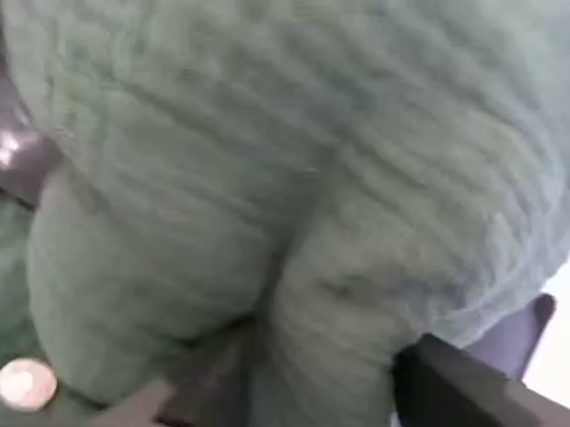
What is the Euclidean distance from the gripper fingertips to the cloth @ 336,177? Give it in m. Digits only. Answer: 0.045
